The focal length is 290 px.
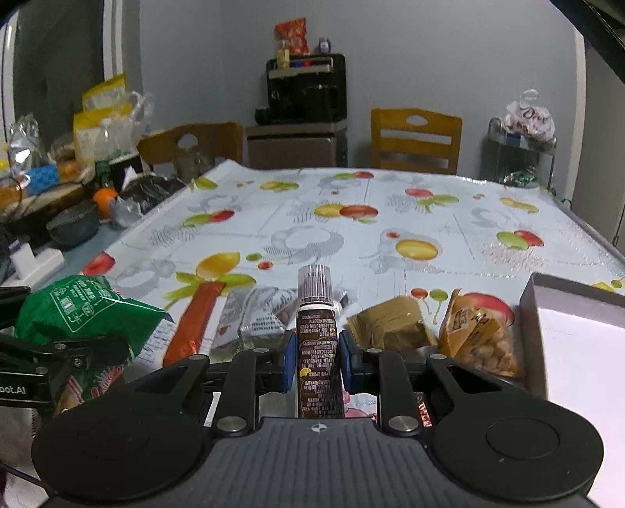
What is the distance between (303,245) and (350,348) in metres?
0.27

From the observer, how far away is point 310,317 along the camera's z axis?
13.6cm

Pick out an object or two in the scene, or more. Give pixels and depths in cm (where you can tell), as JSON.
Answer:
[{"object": "nut packet", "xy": [481, 336], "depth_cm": 17.9}, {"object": "orange bar", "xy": [195, 321], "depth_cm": 24.5}, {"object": "dark bowl", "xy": [74, 227], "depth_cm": 40.0}, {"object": "open grey box", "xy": [578, 336]}, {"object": "silver packet", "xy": [258, 317], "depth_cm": 21.0}, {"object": "dark brown snack tube", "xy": [317, 340], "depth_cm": 12.8}]

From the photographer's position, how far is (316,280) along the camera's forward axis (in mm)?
150

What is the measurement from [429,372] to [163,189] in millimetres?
611

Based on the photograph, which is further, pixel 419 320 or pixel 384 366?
pixel 419 320

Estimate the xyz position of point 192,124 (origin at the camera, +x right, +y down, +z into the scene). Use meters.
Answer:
(-0.386, -0.440, 0.754)

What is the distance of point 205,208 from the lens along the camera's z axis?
1.687 ft

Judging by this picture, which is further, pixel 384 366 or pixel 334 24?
pixel 334 24

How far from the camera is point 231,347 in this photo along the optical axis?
20.2 cm

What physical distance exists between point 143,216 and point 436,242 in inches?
19.35

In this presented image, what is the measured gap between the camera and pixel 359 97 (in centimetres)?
127.2

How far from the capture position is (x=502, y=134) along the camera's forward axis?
1025 mm

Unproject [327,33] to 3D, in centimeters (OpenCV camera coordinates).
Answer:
(4.4, -119.0, 111.7)

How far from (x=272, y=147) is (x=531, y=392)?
1211mm

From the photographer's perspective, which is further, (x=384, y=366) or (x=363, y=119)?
(x=363, y=119)

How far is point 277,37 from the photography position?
3.842 feet

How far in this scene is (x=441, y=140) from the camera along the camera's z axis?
1221mm
